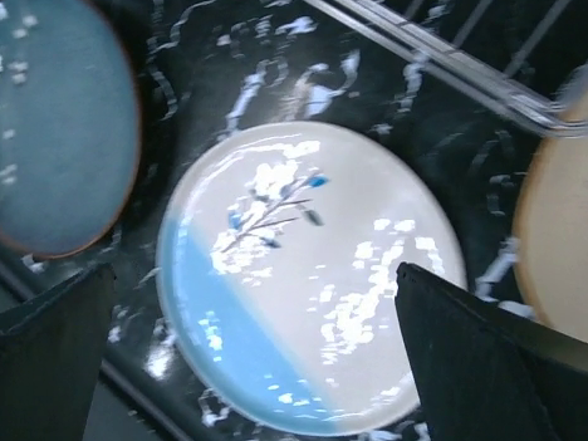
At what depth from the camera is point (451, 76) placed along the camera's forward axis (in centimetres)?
28.2

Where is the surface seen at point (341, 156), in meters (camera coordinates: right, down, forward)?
(0.028, -0.039, 0.301)

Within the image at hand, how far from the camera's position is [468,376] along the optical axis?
0.102 meters

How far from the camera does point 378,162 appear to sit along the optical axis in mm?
291

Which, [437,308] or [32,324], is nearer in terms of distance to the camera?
[32,324]

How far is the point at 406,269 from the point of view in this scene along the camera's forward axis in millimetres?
144

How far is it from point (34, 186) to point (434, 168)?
33.2cm

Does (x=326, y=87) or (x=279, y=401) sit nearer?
(x=326, y=87)

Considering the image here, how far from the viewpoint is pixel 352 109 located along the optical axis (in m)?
0.305

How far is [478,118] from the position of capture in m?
0.281

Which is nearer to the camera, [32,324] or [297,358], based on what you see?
[32,324]

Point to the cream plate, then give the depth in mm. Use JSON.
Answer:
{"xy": [304, 268], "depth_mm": 323}

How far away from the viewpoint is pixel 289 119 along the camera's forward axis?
1.053 feet

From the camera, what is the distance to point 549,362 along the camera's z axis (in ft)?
0.257

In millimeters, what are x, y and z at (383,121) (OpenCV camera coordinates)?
(54, -60, 299)

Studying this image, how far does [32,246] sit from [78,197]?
0.059 meters

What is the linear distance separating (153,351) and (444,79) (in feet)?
0.957

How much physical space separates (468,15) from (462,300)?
215 mm
